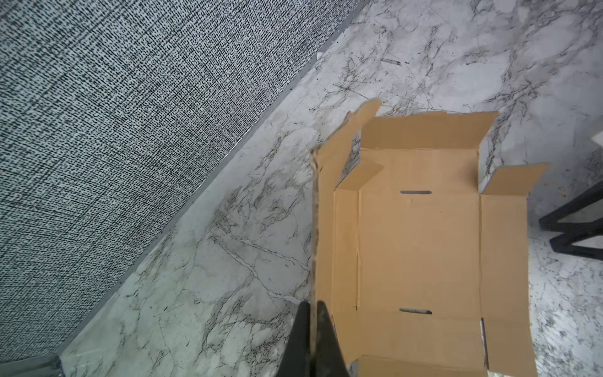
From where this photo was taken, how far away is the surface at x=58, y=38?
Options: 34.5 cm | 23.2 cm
23.2 cm
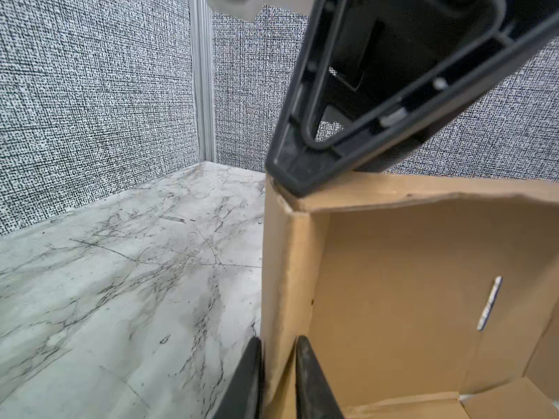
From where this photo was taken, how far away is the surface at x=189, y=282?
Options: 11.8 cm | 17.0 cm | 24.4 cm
24.4 cm
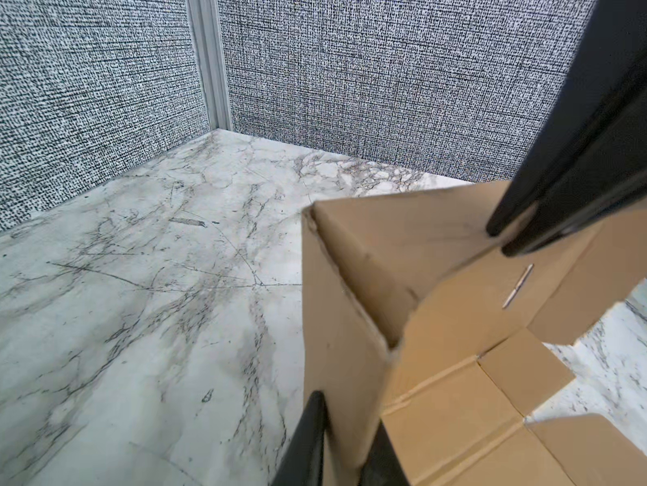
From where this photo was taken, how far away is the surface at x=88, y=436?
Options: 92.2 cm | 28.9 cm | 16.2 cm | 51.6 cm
16.2 cm
